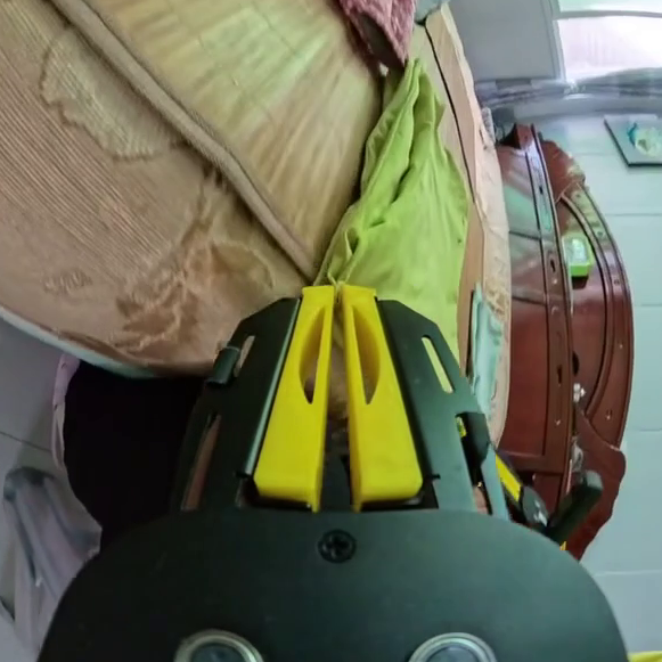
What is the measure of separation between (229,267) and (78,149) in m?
0.098

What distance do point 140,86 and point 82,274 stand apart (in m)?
0.096

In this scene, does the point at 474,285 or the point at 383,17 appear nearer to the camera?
the point at 383,17

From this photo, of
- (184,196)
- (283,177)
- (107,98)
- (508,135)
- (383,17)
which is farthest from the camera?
(508,135)

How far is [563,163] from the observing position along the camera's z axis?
1784mm

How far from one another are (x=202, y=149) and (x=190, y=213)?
0.103ft

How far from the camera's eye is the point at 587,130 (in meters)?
1.858

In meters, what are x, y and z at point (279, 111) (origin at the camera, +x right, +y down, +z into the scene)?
(-0.034, -0.141, 0.176)

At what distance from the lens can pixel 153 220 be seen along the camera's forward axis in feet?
0.434

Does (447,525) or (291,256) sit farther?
(291,256)

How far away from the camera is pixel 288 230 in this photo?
18.9 cm

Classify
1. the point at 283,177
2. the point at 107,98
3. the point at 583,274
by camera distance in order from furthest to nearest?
the point at 583,274 → the point at 283,177 → the point at 107,98

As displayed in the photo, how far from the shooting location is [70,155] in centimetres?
9.4

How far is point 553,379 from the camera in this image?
3.856 feet

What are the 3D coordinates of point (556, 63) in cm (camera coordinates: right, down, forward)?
(188.6, -214.2, 163.4)

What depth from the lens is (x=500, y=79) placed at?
76.14 inches

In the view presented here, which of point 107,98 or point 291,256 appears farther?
point 291,256

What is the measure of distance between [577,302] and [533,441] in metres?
0.817

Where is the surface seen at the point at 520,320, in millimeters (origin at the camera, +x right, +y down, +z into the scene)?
(860, -31, 1315)

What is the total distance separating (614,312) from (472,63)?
86.31 inches

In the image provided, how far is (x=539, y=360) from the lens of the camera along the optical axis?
122.5 cm

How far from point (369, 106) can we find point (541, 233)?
1639mm

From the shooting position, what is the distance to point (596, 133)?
180.5cm
